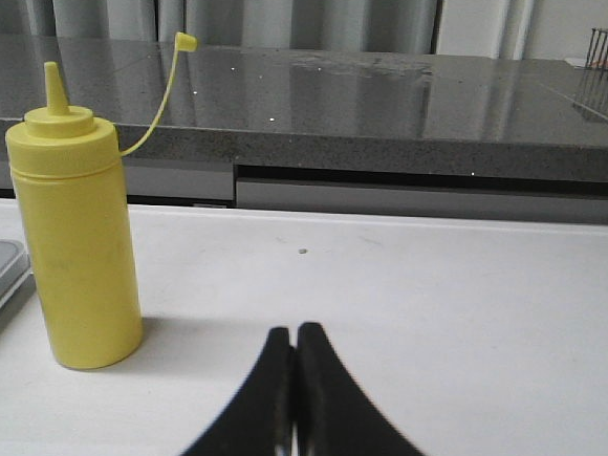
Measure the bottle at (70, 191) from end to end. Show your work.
Physical size ≈ 19.9 cm
Endpoints: (47, 63), (102, 365)
Apparent size = sqrt((102 - 47)^2 + (365 - 63)^2) = 307 px
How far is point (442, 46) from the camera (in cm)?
109.3
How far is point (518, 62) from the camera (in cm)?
103.9
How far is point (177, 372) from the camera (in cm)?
35.9
